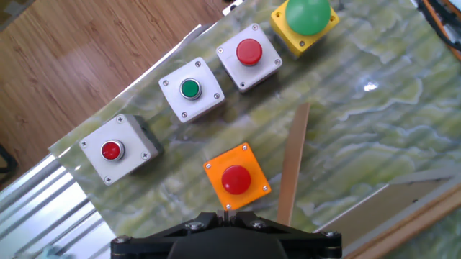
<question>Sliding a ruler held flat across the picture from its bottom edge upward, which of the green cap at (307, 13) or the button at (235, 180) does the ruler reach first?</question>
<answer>the button</answer>
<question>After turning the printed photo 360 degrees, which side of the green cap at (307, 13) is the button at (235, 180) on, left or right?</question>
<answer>left</answer>
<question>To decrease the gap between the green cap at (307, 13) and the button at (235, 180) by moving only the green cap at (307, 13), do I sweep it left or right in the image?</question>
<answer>left</answer>
